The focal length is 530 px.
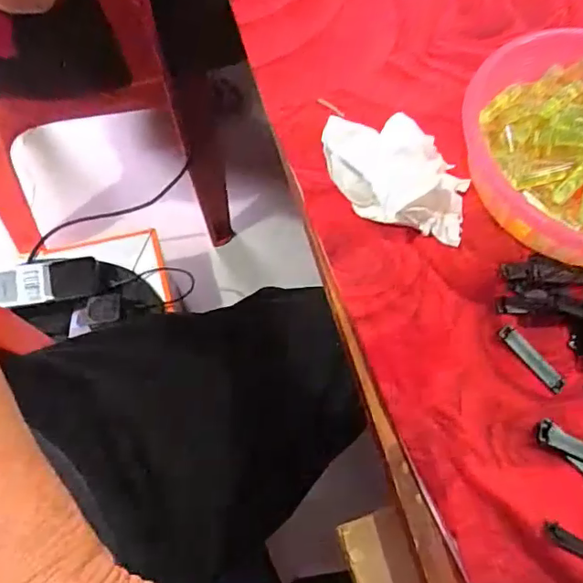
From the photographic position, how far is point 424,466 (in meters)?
0.280

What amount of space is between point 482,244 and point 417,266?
0.046 metres

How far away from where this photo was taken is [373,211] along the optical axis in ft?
1.103

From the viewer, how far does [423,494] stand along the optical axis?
277 mm

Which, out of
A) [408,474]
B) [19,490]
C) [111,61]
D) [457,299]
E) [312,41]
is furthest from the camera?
[111,61]

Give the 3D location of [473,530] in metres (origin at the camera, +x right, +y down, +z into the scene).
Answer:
(0.091, 0.120, 0.266)

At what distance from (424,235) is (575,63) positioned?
0.549 feet

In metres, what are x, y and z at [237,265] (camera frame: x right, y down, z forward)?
(-0.092, -0.044, 0.902)

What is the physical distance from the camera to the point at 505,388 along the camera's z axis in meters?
0.301

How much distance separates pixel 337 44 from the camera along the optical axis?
0.394m

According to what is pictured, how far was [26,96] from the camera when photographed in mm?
571

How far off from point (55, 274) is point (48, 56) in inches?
10.23

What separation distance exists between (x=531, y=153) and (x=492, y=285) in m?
0.099

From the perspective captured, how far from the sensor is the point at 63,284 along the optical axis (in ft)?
2.204

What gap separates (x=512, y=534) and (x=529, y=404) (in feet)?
0.232

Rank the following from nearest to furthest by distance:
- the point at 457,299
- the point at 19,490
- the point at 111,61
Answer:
the point at 19,490 < the point at 457,299 < the point at 111,61

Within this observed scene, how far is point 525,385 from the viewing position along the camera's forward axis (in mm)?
303

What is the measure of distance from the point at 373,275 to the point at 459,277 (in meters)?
0.053

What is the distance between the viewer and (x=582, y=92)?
14.11 inches

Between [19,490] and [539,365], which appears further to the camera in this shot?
[539,365]

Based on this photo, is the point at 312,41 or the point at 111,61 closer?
the point at 312,41

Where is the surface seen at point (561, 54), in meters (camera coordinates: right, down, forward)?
(0.185, -0.162, 0.363)

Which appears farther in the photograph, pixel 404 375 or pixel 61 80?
pixel 61 80
